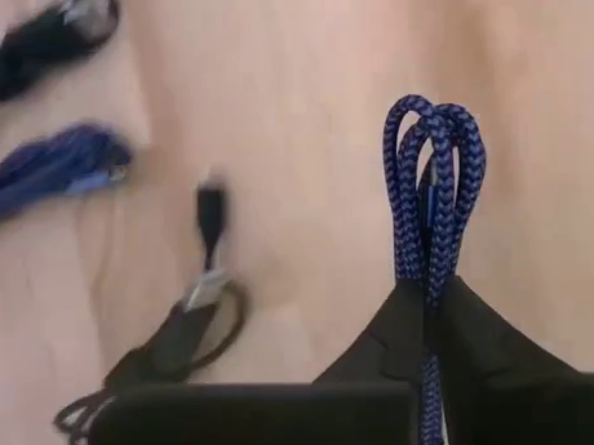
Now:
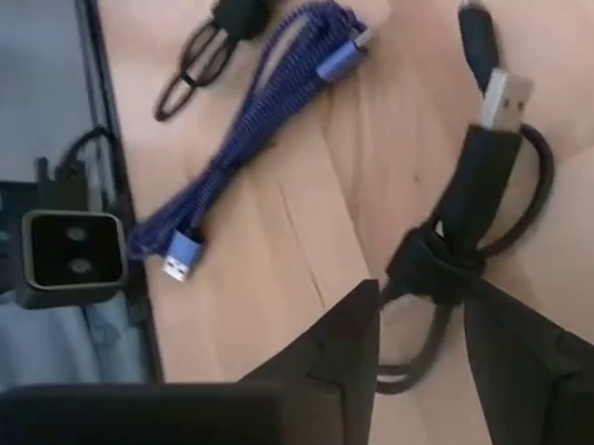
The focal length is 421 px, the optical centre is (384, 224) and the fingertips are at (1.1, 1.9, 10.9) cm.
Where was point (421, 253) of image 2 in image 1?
[132, 375]
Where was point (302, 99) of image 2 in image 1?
[52, 194]
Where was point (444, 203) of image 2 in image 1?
[155, 341]
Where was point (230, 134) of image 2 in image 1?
out of view
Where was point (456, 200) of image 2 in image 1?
[162, 345]
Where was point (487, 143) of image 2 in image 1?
[186, 316]
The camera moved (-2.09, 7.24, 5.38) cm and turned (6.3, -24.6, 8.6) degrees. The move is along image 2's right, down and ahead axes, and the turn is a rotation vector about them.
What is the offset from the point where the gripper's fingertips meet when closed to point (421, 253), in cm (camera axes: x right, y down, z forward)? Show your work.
Same point in image 1: (132, 375)
Lens distortion: small
With the camera's turn undone = (132, 375) rotated by (-6.3, 24.6, -8.6) degrees = (356, 426)
Parallax in y = 426 − 253 = 173 px
Pixels from centre = 426 − 224 = 202 px
Depth = (focal length × move down − pixels from centre × move ahead) / parallax = (421 × 7.24 − 202 × 5.38) / 173 = (3048.04 − 1086.76) / 173 = 1961.28 / 173 = 11.3 cm
Right of the camera = (x − centre x) × depth / focal length = (421 − 384) × 11.3 / 421 = 1.0 cm
Down from the camera = (y − centre y) × depth / focal length = (253 − 224) × 11.3 / 421 = 0.8 cm
From the fingertips = (right, down, depth) − fingertips = (1.0, 0.8, 11.3) − (1.1, 1.9, 10.9) = (-0.1, -1.1, 0.4) cm
Between the fingers? maybe
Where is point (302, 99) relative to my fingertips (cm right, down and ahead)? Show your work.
Same point in image 1: (52, 194)
Lens distortion: small
With the camera's turn undone = (52, 194) rotated by (-6.3, 24.6, -8.6) degrees = (283, 271)
Parallax in y = 271 − 99 = 172 px
Pixels from centre = 271 − 224 = 47 px
Depth = (focal length × move down − pixels from centre × move ahead) / parallax = (421 × 7.24 − 47 × 5.38) / 172 = (3048.04 − 252.86) / 172 = 2795.18 / 172 = 16.3 cm
Right of the camera = (x − centre x) × depth / focal length = (302 − 384) × 16.3 / 421 = -3.2 cm
Down from the camera = (y − centre y) × depth / focal length = (99 − 224) × 16.3 / 421 = -4.8 cm
From the fingertips = (right, down, depth) − fingertips = (-3.2, -4.8, 16.3) − (1.1, 1.9, 10.9) = (-4.3, -6.7, 5.4) cm
Between the fingers? no
